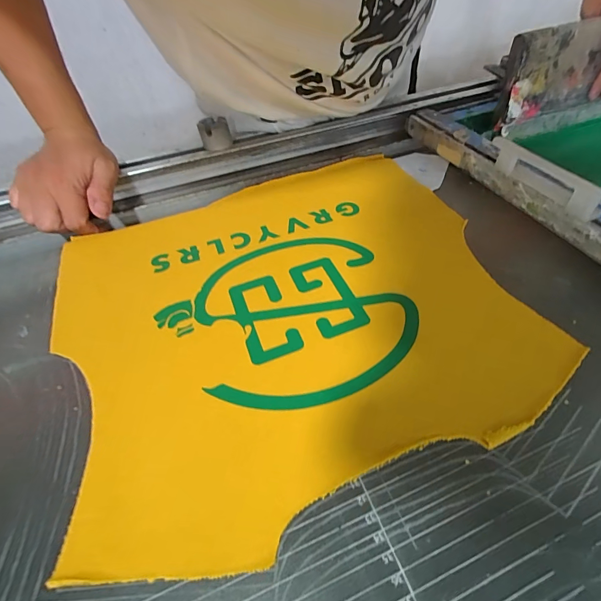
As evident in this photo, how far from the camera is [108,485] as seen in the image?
208 millimetres

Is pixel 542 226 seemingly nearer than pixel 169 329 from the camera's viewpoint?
No

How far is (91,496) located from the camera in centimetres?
20.4

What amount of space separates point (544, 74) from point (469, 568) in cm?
49.7

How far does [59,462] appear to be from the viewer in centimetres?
22.5

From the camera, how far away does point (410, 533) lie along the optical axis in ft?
0.55

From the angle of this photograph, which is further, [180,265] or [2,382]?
[180,265]

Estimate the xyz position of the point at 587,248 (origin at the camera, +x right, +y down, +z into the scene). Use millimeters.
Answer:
(261, -46, 290)

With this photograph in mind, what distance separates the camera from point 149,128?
3.291 feet

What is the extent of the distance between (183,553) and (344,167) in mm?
446

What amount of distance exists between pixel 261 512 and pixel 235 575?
3.0 centimetres

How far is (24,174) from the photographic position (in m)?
0.41

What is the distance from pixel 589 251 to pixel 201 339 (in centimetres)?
34.8

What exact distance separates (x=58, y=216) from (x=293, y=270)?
0.902 feet

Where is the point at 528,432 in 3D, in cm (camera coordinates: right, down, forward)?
(14.2, 8.3, 19.2)

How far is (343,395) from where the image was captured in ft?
0.75

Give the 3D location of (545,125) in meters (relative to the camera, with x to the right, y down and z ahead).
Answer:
(0.323, -0.227, 0.439)

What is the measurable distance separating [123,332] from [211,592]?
0.675 ft

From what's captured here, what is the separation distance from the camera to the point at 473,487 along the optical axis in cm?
17.6

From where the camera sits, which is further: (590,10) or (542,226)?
(590,10)

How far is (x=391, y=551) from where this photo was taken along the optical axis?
6.37 inches

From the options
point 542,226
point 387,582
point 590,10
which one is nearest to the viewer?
point 387,582

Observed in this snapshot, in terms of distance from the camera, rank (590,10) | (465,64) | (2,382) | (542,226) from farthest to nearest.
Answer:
(465,64) → (590,10) → (542,226) → (2,382)
